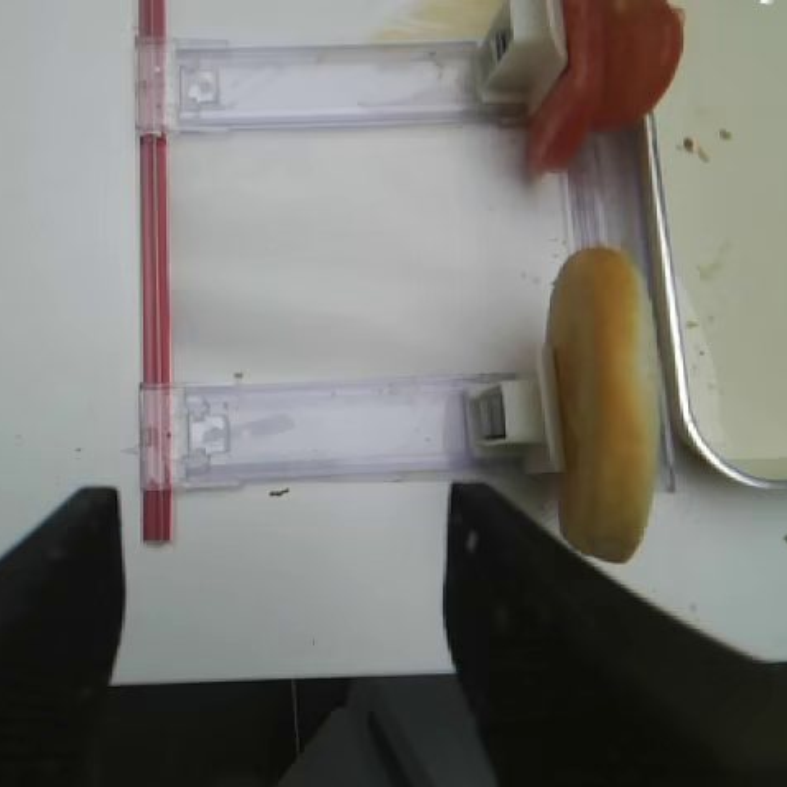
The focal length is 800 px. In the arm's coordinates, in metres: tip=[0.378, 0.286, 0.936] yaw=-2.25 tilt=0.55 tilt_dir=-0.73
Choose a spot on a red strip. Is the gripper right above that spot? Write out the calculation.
Red strip: pixel (163, 366)
Spot straight below the gripper: (266, 515)
Offset right in the image ≈ -0.038 m
Offset up in the image ≈ 0.055 m
Image right, in the arm's axes = (cos(yaw), sin(yaw)) = (cos(-2.25), sin(-2.25)) = (-0.628, -0.778)
Image up, in the arm's axes = (-sin(yaw), cos(yaw)) = (0.778, -0.628)
Move = offset right × image right + offset up × image up = -0.038 × (-0.628, -0.778) + 0.055 × (0.778, -0.628) = (0.067, -0.005) m
Target = tip + move = (0.378, 0.286) + (0.067, -0.005) = (0.445, 0.281) m
Distance to move = √(0.067² + (-0.005)²) = 0.067 m
Lined up (within 0.02 m)? 0.067 ≥ 0.02, so no
